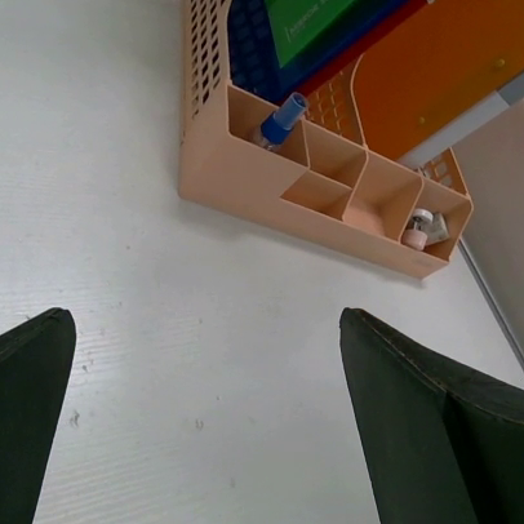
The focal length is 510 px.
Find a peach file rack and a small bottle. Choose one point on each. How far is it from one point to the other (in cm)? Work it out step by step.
Peach file rack: at (329, 191), depth ~ 48.1 cm
Small bottle: at (269, 136), depth ~ 42.2 cm
Offset in the image plane ~ 7.3 cm
Depth offset = 48.1 - 42.2 = 5.9 cm
Total distance = sqrt(offset in the image plane**2 + depth offset**2) = sqrt(7.3**2 + 5.9**2) = 9.4 cm
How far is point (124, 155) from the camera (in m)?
0.455
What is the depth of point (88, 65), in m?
0.488
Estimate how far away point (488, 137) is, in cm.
73.2
